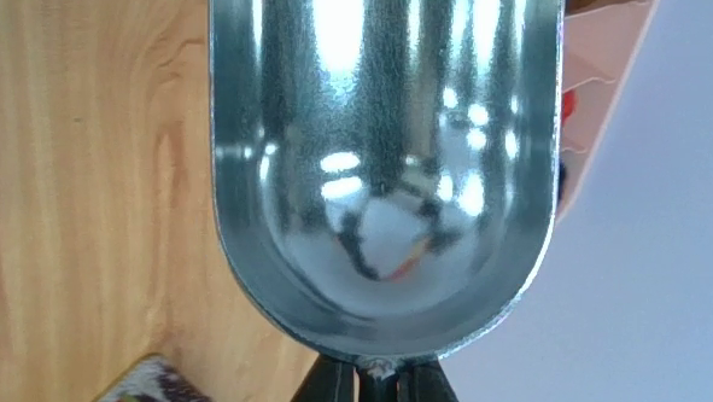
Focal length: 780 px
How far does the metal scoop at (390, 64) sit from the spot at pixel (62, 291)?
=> around 0.299 metres
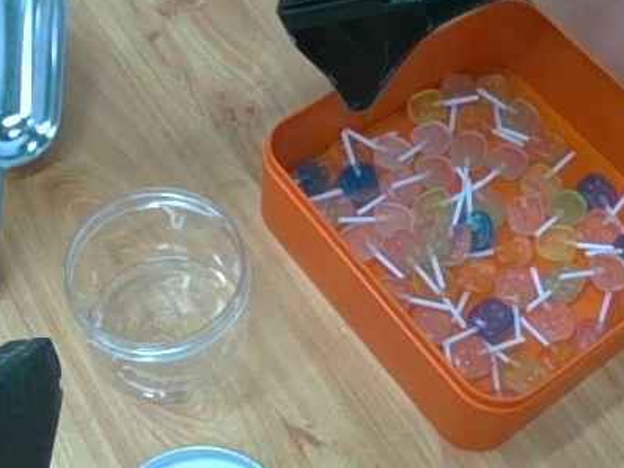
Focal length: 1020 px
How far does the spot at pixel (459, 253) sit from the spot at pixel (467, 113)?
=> around 0.092 metres
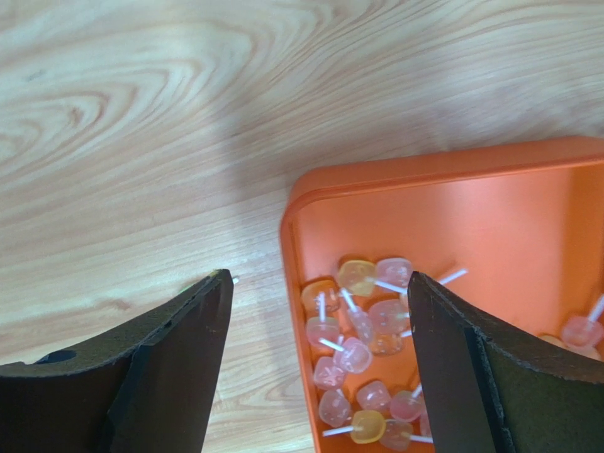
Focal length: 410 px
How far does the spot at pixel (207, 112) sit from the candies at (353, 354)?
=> around 0.171 metres
